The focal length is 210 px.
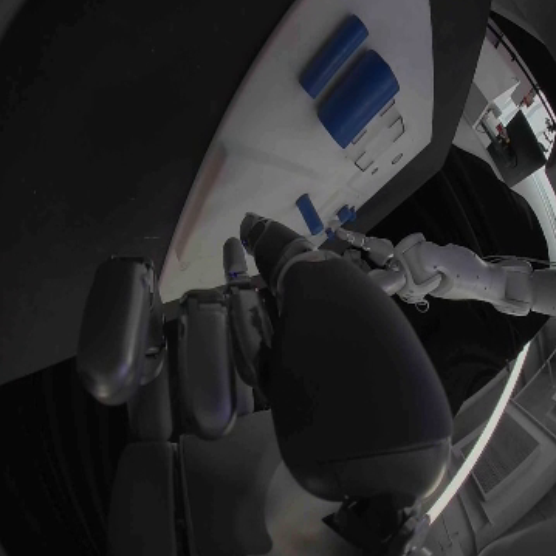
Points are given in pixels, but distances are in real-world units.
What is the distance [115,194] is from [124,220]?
0.080ft

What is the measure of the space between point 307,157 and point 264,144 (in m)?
0.056

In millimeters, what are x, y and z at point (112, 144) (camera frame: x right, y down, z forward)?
(-93, -60, 86)

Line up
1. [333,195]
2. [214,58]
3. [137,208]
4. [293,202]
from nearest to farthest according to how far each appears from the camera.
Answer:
[214,58] → [137,208] → [293,202] → [333,195]

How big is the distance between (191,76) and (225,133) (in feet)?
0.131

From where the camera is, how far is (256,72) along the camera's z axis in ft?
0.313

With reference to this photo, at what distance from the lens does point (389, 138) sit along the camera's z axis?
7.65 inches

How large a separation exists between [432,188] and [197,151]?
4.800 feet

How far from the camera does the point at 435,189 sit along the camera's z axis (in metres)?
1.068

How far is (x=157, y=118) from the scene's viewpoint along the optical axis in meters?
0.093

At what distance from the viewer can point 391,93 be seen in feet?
0.361

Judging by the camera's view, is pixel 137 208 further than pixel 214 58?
Yes

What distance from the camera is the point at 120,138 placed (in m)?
0.087

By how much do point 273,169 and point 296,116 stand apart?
0.039 m

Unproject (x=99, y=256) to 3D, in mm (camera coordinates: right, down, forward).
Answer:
(-151, -16, 140)

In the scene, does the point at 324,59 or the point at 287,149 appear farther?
the point at 287,149

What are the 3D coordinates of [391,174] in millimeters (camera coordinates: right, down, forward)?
(216, -162, 348)

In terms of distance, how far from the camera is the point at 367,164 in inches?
8.76

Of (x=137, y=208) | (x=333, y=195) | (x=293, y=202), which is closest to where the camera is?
(x=137, y=208)

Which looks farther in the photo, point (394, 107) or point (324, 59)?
point (394, 107)

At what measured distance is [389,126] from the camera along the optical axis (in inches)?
6.89

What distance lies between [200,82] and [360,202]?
1.202 ft

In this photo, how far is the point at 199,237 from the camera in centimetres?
17.2
